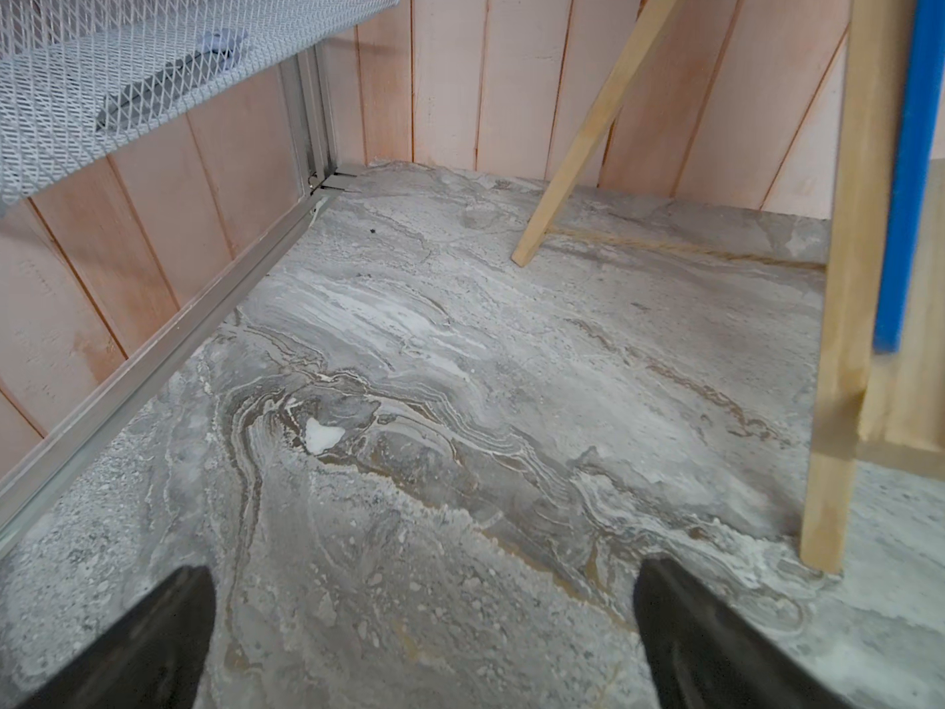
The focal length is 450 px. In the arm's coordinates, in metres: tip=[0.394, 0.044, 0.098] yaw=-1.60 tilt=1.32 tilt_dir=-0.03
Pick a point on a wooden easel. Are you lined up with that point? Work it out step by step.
Wooden easel: pixel (931, 367)
Spot straight below the gripper: (428, 688)
Error right in the image ≈ 0.157 m
Error up in the image ≈ 0.057 m
Image right, in the arm's axes = (cos(yaw), sin(yaw)) = (cos(-1.60), sin(-1.60)) = (-0.029, -1.000)
Image up, in the arm's axes = (-sin(yaw), cos(yaw)) = (1.000, -0.029)
Move = error right · image right + error up · image up = 0.157 · (-0.029, -1.000) + 0.057 · (1.000, -0.029) = (0.052, -0.159) m
Goal = tip + move = (0.394, 0.044) + (0.052, -0.159) = (0.446, -0.115) m
Distance to move = √(0.052² + (-0.159)²) = 0.167 m
Lined up (within 0.02 m)? 0.167 ≥ 0.02, so no
